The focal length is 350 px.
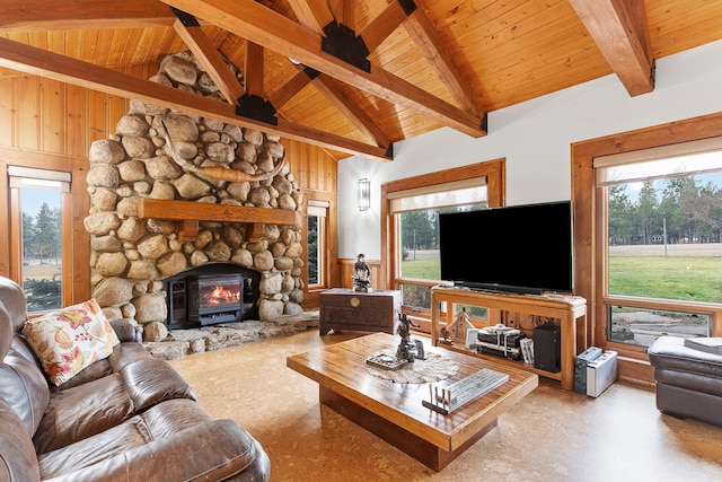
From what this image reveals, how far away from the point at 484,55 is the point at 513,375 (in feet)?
9.42

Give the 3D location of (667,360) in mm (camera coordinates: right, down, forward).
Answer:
(2012, 785, 2324)

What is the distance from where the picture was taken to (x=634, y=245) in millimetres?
3078

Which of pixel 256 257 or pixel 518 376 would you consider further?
pixel 256 257

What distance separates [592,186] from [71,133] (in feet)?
17.0

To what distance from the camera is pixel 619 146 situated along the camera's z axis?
3010 mm

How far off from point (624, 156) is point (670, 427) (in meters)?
2.05

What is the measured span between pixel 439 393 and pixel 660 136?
2733mm

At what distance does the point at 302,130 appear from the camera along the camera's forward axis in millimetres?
3986

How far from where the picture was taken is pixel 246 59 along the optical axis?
361cm

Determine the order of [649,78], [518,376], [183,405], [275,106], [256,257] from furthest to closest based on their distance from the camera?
[256,257] → [275,106] → [649,78] → [518,376] → [183,405]

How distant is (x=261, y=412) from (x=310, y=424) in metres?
0.41

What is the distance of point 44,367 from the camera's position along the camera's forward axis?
1.92m

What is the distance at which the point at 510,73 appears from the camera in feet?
11.2

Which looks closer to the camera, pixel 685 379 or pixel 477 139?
pixel 685 379

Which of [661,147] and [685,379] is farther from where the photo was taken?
[661,147]

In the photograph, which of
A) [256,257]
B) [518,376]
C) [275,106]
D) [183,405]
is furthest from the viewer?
[256,257]

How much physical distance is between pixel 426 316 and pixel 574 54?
128 inches

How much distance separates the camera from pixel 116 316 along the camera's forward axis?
369 cm

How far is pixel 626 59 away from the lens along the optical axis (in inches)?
96.3

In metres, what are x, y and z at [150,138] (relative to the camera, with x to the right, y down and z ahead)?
(-2.38, -1.16, 4.01)

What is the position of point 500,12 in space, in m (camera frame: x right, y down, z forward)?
(1.16, -1.90, 2.96)

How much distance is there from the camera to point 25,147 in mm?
3451
